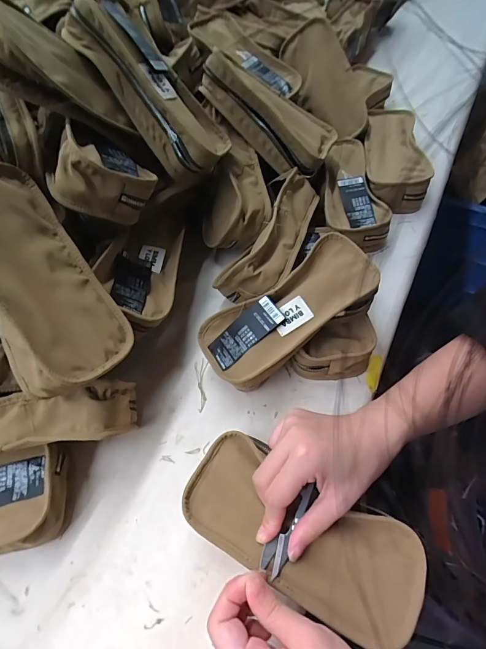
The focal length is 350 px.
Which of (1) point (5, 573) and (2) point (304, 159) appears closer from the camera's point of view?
(1) point (5, 573)

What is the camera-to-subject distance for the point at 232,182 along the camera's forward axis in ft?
1.37

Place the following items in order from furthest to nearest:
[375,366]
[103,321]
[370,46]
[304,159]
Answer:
[370,46] > [304,159] > [375,366] > [103,321]

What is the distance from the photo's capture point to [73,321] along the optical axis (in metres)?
0.29

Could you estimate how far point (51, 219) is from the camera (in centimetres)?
30.9

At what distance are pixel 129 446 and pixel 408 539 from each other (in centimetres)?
26.8

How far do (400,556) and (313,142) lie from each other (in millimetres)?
451

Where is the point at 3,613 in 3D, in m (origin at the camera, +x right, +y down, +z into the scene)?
(-0.205, 0.248, 0.296)

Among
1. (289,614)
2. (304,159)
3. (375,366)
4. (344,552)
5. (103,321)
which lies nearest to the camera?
(289,614)

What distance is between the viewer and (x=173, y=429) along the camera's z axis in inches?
14.50

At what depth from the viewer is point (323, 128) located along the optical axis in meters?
0.47

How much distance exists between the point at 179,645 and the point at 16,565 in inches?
6.50

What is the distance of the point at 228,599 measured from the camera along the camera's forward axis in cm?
23.2

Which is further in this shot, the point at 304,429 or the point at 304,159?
the point at 304,159

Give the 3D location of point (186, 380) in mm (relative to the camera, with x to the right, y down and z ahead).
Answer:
(-65, 65, 399)

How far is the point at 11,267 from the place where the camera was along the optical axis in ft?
0.87

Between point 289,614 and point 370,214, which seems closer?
point 289,614

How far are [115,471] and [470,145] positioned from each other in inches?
40.26

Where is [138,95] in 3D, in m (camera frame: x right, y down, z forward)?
(-0.110, -0.243, 0.367)

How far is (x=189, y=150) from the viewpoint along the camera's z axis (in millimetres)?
370

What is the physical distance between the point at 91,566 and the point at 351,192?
508 millimetres

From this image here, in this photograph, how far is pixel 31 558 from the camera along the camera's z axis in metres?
0.32

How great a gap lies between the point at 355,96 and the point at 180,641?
2.314 feet
